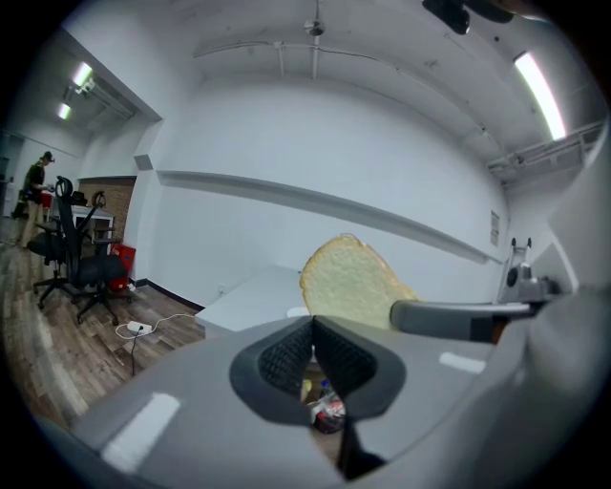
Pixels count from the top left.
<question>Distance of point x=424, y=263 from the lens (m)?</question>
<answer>1.378 metres</answer>
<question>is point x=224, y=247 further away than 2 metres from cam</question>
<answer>no</answer>
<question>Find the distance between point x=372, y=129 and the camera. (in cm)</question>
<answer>118.6 centimetres</answer>
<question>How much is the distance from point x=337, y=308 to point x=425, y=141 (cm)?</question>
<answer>218.7 centimetres</answer>
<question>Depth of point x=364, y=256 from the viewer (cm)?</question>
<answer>14.2 centimetres</answer>
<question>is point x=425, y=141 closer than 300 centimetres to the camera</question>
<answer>yes</answer>
